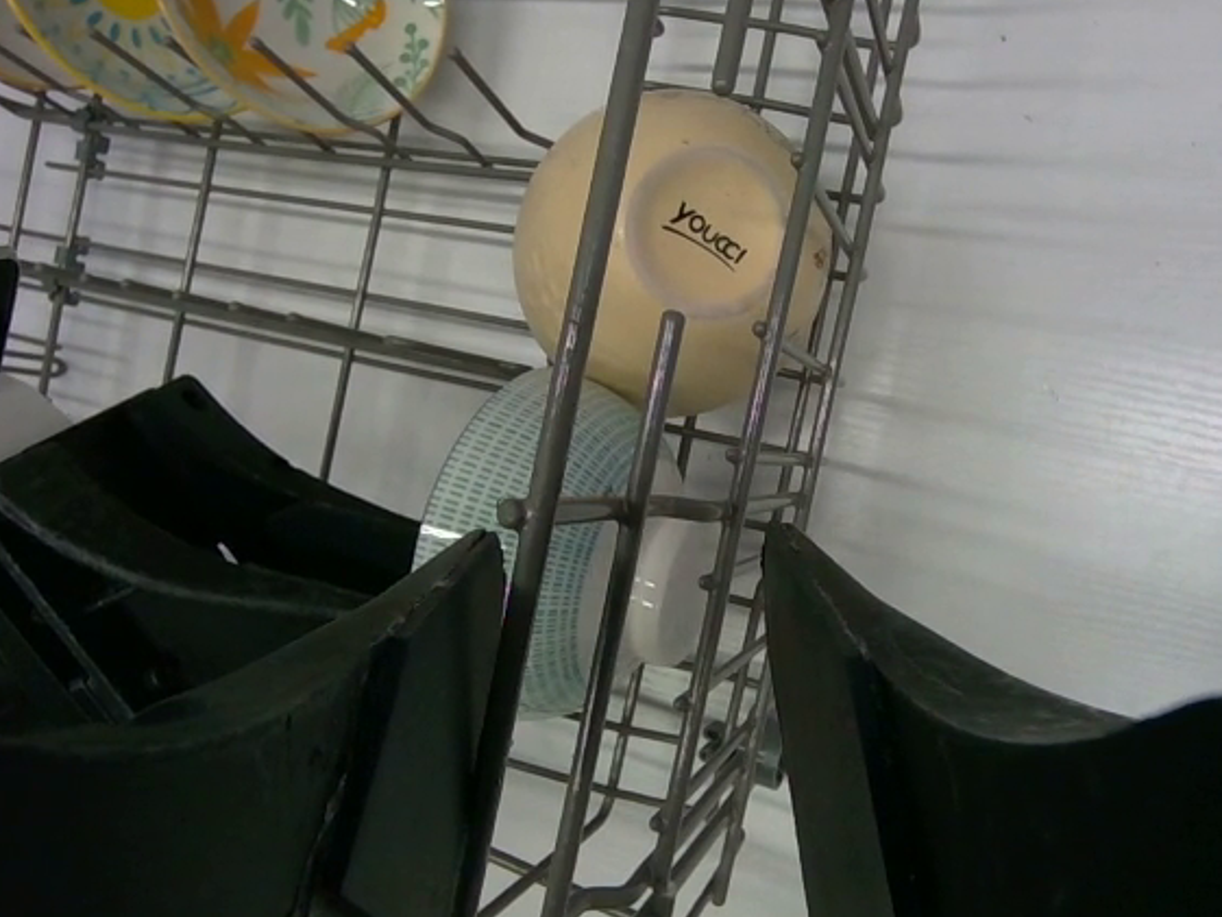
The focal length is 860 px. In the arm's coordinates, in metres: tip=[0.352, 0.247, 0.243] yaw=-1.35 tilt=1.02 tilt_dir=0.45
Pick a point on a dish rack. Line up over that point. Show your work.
Dish rack: pixel (719, 739)
Spot straight below the gripper: (651, 540)
Gap right in the picture ≈ -0.041 m (as if seen from straight overhead; perspective puts the point's pixel right of the landing spot)
Gap up in the picture ≈ -0.079 m
Picture right, in the arm's axes = (cos(yaw), sin(yaw)) = (cos(-1.35), sin(-1.35)) = (0.219, -0.976)
Picture up, in the arm's axes = (-sin(yaw), cos(yaw)) = (0.976, 0.219)
Move = gap right * picture right + gap up * picture up = -0.041 * (0.219, -0.976) + (-0.079) * (0.976, 0.219) = (-0.086, 0.023) m
Target = tip + move = (0.352, 0.247) + (-0.086, 0.023) = (0.266, 0.270) m
Length of the move = sqrt((-0.086)^2 + 0.023^2) = 0.089 m
Lined up already (within 0.02 m)? 0.089 >= 0.02, so no
